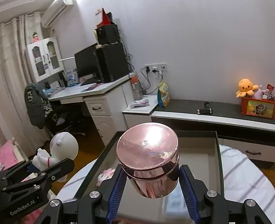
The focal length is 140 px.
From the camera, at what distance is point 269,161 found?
0.737 meters

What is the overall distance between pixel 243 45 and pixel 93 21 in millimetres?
1675

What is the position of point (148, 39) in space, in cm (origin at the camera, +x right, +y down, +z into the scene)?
(8.9, -73.5, 126.9)

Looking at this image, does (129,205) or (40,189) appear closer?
(40,189)

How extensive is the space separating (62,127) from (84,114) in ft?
2.237

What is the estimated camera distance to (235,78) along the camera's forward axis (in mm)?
997

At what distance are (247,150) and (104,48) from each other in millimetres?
1521

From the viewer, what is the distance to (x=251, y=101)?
82.2 centimetres

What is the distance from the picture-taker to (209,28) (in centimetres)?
92.6

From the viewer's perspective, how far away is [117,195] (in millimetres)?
80

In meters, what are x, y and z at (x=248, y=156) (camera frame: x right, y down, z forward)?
(0.930, 0.337, 0.848)

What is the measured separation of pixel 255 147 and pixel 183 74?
0.928 meters

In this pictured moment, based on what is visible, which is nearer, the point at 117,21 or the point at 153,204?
the point at 153,204

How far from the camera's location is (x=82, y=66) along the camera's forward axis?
166.9 centimetres

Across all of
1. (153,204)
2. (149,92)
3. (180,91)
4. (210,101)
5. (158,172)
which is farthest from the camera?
(149,92)

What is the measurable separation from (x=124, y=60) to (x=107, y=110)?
569 millimetres

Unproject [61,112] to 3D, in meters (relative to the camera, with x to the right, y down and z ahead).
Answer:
(-1.075, -0.037, 1.766)

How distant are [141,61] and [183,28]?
0.568m

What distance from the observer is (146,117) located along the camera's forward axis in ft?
4.084

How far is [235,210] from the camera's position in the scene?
1.88 inches

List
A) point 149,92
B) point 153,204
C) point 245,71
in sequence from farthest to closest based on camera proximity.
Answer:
1. point 149,92
2. point 245,71
3. point 153,204

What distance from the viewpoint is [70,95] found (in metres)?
1.428

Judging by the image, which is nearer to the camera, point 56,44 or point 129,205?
point 129,205
